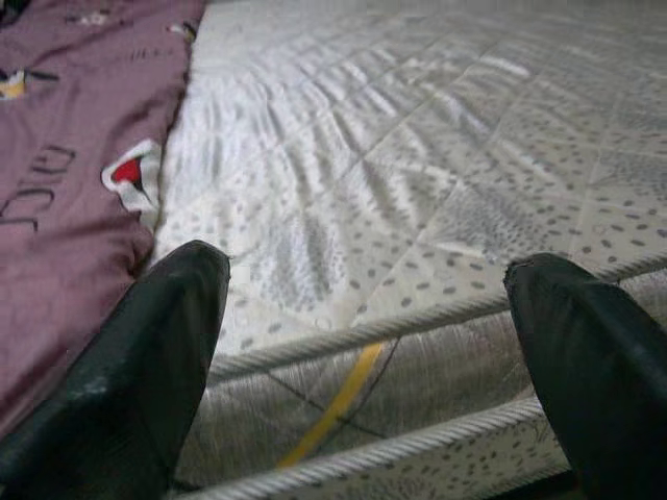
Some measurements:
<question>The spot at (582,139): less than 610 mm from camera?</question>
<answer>yes</answer>
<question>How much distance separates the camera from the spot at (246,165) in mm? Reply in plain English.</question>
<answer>The picture puts the spot at (246,165) at a depth of 423 mm.</answer>
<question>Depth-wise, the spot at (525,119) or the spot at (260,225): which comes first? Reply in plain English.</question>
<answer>Between the spot at (525,119) and the spot at (260,225), the one that comes first in depth is the spot at (260,225).</answer>
